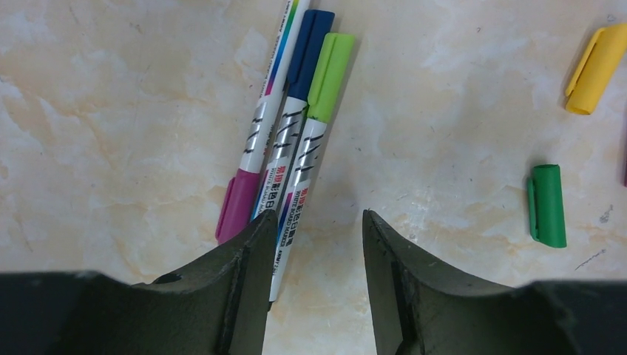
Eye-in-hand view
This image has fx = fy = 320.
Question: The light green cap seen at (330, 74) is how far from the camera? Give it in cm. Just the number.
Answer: 14.3

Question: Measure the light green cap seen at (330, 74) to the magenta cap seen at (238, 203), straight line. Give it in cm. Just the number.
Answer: 7.2

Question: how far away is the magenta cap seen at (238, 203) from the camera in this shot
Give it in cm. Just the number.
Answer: 14.8

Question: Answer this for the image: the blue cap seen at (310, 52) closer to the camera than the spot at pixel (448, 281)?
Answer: No.

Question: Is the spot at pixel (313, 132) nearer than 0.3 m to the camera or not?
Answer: Yes.

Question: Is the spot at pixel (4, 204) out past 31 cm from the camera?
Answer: No.

